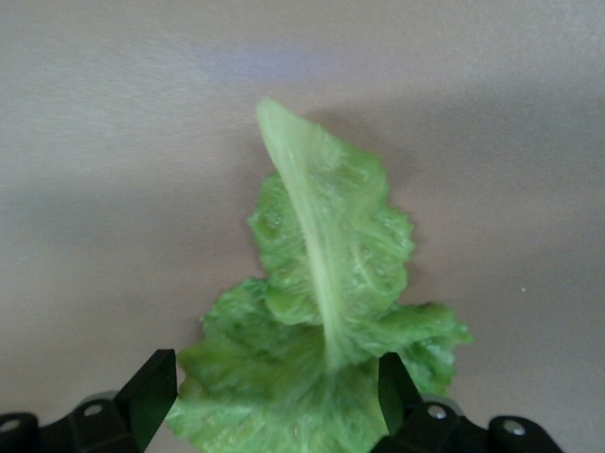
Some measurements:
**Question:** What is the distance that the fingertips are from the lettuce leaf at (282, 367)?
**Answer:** From the fingertips, the distance to the lettuce leaf at (282, 367) comes to 2.2 centimeters.

